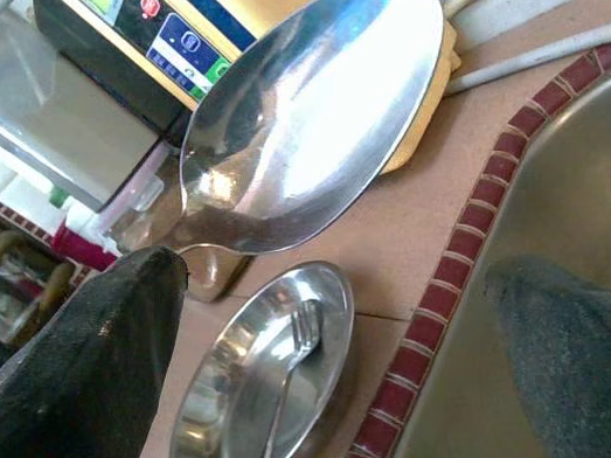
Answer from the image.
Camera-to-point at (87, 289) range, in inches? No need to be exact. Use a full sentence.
The point at (87, 289) is at a depth of 3in.
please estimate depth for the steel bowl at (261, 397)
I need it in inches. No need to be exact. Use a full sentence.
Relative to the camera, the steel bowl at (261, 397) sits at a depth of 12in.
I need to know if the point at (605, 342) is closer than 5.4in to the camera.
Yes
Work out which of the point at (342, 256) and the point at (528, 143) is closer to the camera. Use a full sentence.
When the point at (342, 256) and the point at (528, 143) are compared by distance to the camera, the closer is the point at (528, 143).
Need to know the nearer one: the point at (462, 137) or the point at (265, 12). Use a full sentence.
Comparing the point at (462, 137) and the point at (265, 12), the smaller distance from the camera belongs to the point at (265, 12).
